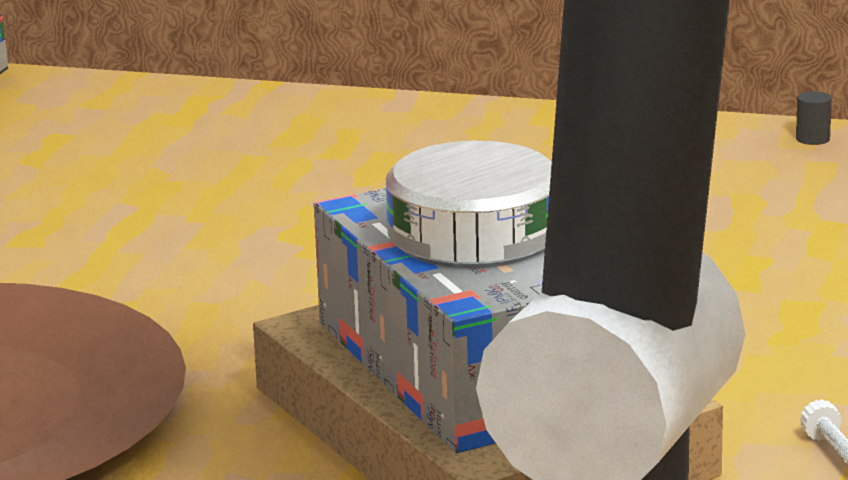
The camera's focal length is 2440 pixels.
The depth at the cap located at <813, 118> is 157.6 cm.
Taking depth into account, the bolt located at <825, 425> and the cap located at <813, 118> are 41.4 cm apart.
Measured in 3D, the distance from point <364, 389> to the can located at <469, 203> is 11.6 cm.
From the viewpoint of this photo, the can located at <469, 203> is 114.1 cm away.
As the crow flies, point <549, 23> to point <534, 267> is 90.1 cm.
